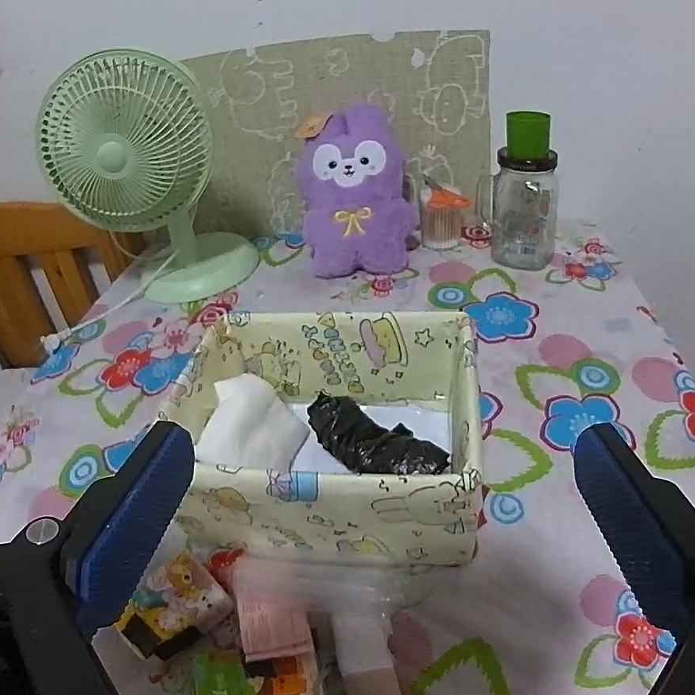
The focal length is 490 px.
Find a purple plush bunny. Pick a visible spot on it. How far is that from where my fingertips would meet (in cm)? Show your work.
Where the fingertips would meet: at (386, 425), depth ≈ 12.9 cm
Purple plush bunny: at (357, 222), depth ≈ 57.6 cm
Ahead = object depth - fingertip depth = 57.6 - 12.9 = 44.7 cm
Right of the fingertips ≈ -3.1 cm
Down from the fingertips ≈ -11.7 cm
Distance = sqrt(ahead^2 + right^2 + down^2) = sqrt(44.7^2 + (-3.1)^2 + (-11.7)^2) = 46.3 cm
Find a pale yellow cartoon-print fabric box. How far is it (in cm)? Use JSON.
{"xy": [375, 358], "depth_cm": 37.0}
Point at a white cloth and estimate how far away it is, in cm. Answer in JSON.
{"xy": [251, 429], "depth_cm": 32.1}
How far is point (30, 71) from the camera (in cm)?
59.0
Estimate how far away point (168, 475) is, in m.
0.094
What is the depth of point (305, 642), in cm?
21.6
